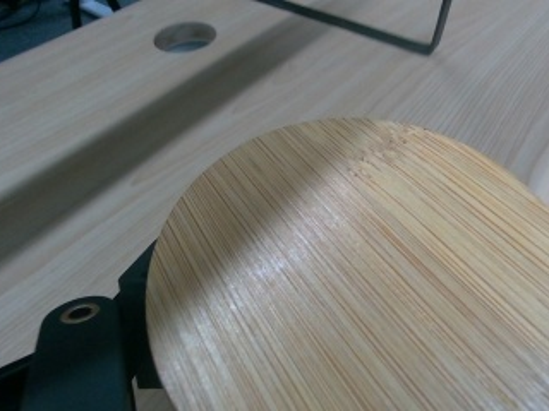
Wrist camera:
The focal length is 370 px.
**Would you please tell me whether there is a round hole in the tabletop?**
Yes, there is.

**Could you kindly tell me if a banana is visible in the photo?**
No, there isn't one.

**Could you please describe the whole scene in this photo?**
A round, light-coloured piece with a striped, bamboo-like grain fills much of the view above a pale wood-grain tabletop. Black gripper parts show at the lower left, and a bent dark metal bar is near the top. The tabletop also has a round hole in it, and a shadow falls across the surface.

**depth from camera for the disc at column 376, row 274
Measure in centimetres. No need to be exact. Don't use digits.**
seven centimetres

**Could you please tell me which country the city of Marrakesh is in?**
Morocco

